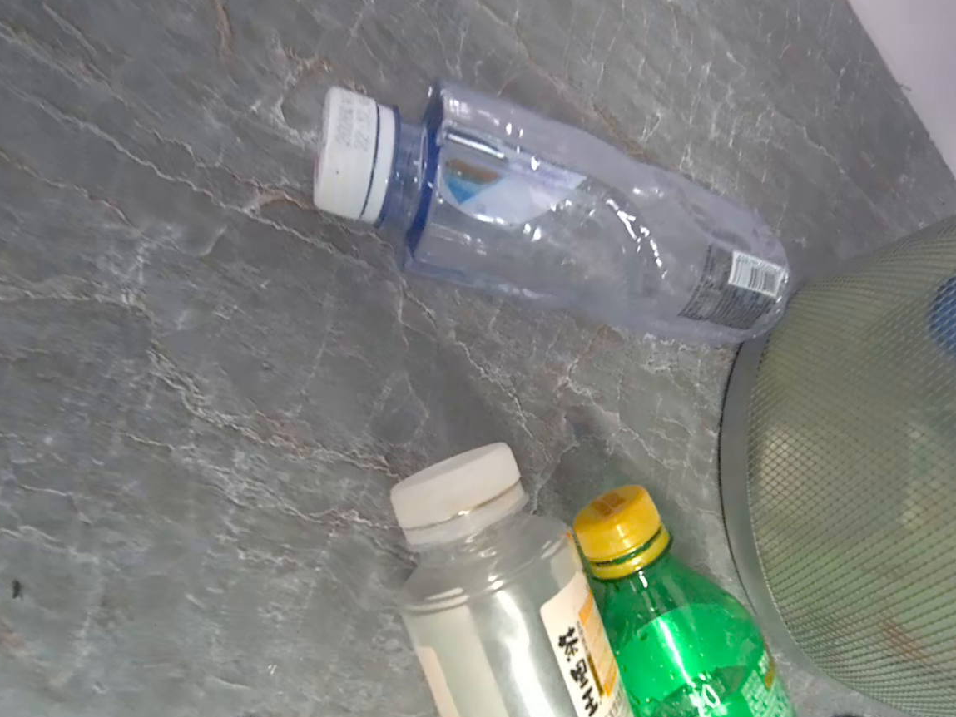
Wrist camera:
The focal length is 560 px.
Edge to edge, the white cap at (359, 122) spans 0.020 metres.
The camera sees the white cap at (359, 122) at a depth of 0.156 metres.
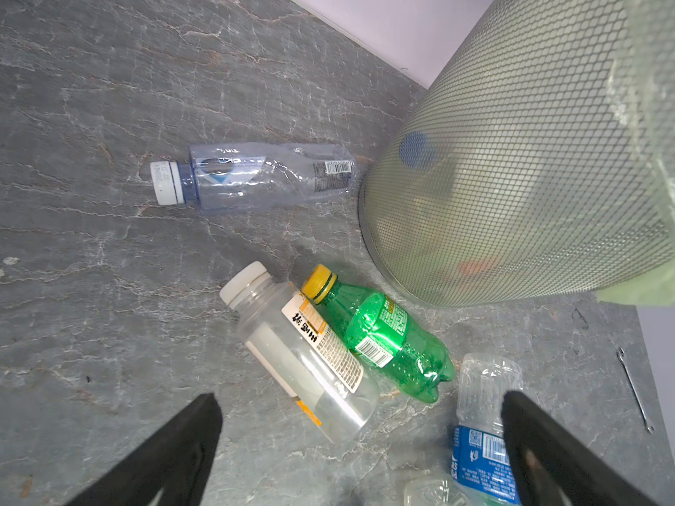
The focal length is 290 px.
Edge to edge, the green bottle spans 0.054 metres.
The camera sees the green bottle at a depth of 0.247 metres.
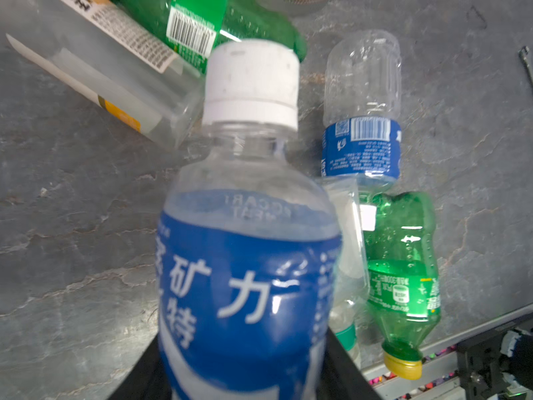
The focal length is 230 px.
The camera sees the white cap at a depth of 0.069 metres.
